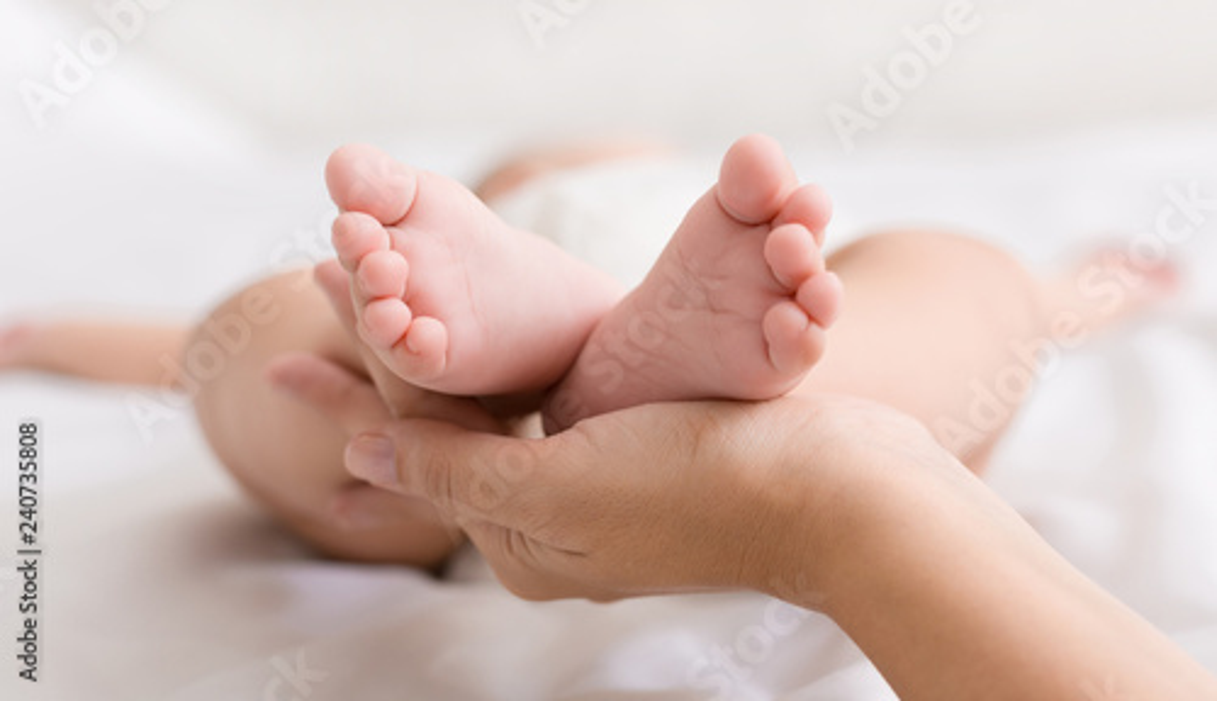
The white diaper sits 626 mm from the camera.
